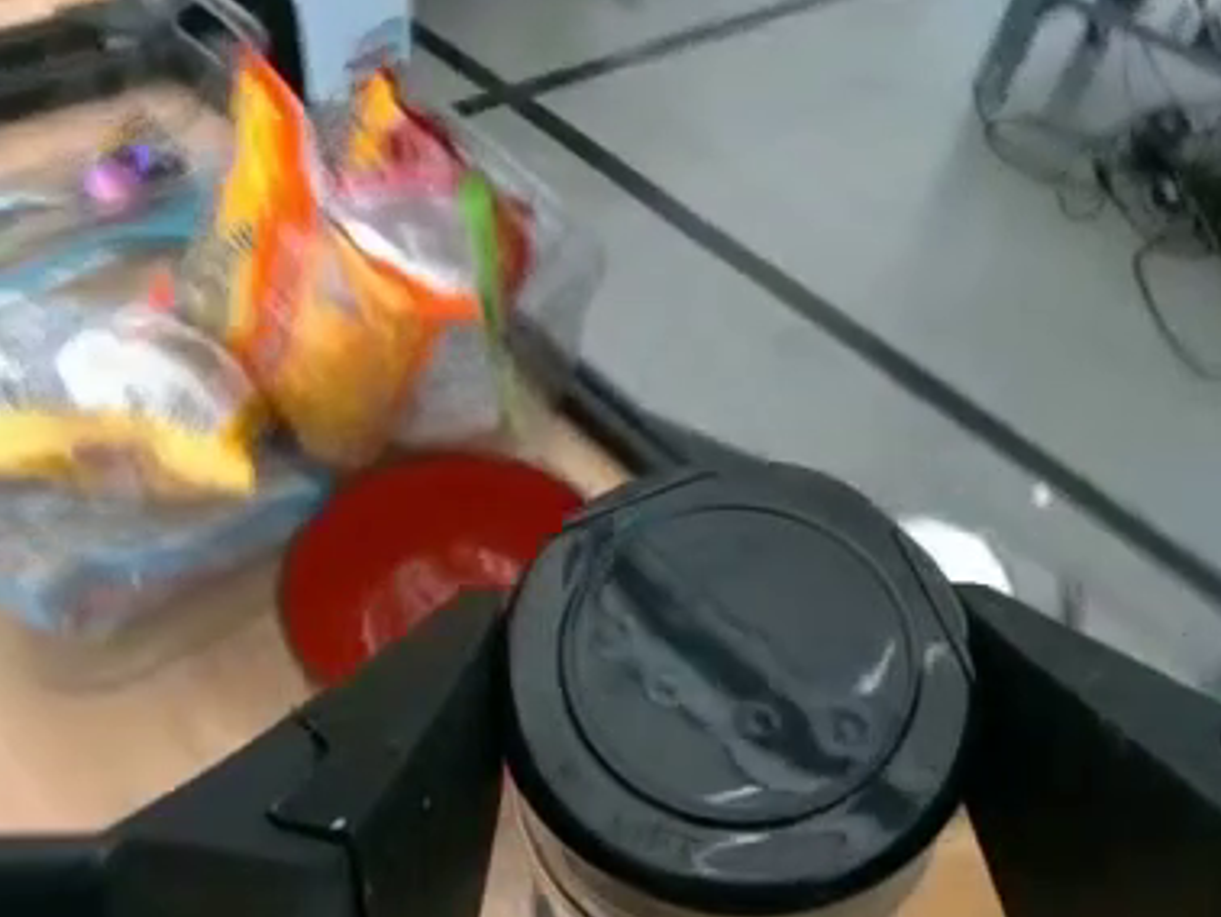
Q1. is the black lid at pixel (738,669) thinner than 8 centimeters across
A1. yes

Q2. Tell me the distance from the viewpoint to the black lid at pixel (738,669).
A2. Estimated at 8.9 centimeters.

